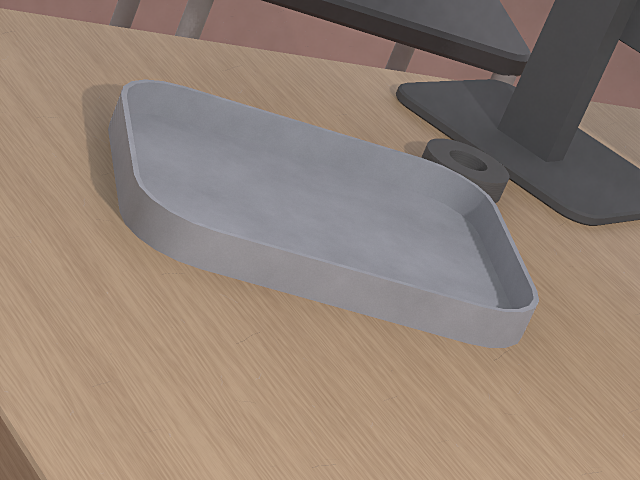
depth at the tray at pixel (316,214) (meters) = 1.60
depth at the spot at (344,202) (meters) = 1.64
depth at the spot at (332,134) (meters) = 1.68
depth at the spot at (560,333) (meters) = 1.58
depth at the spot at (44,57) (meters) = 1.68
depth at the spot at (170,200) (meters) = 1.53
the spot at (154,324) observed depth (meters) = 1.36
